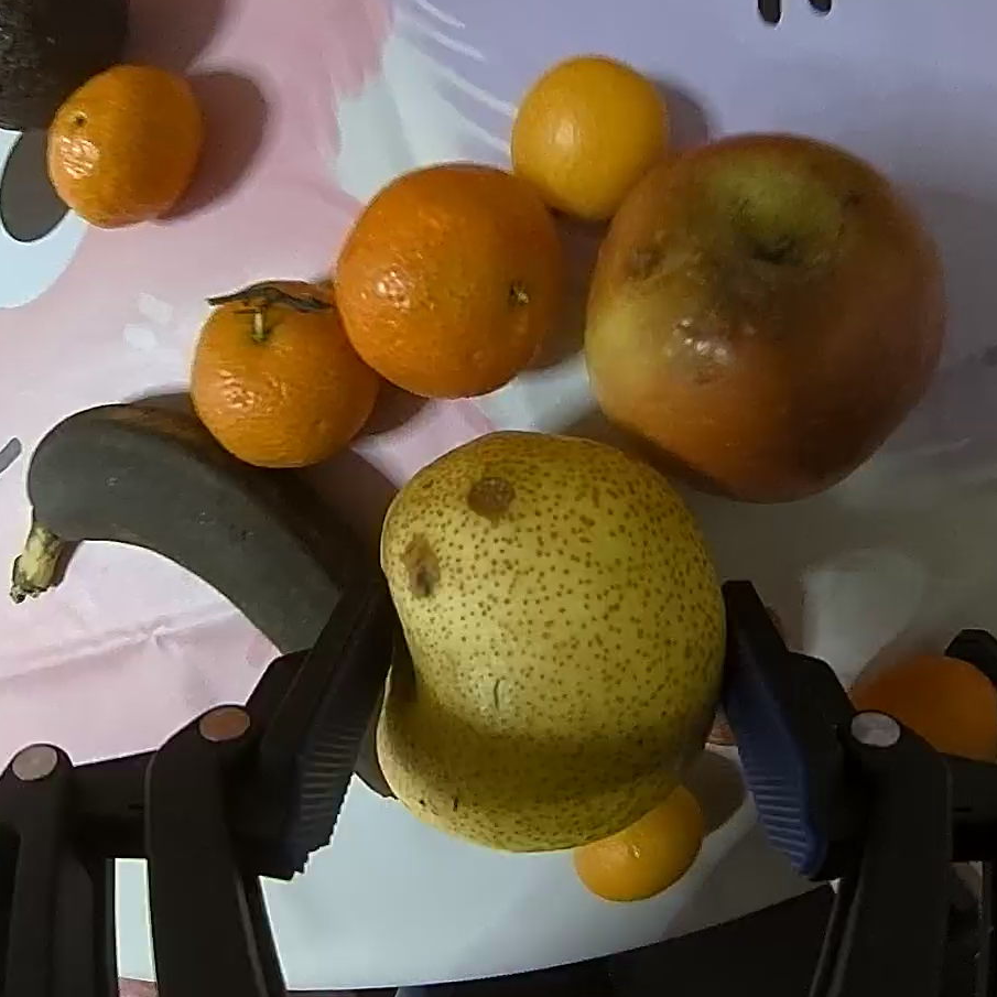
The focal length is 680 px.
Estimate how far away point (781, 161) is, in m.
0.100
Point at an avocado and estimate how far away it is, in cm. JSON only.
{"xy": [33, 18], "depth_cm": 10.5}
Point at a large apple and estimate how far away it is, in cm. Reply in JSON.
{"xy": [767, 285], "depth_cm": 9.4}
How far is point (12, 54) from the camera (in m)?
0.108
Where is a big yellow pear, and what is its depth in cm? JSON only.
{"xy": [546, 570], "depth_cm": 9.1}
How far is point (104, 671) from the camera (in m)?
0.163
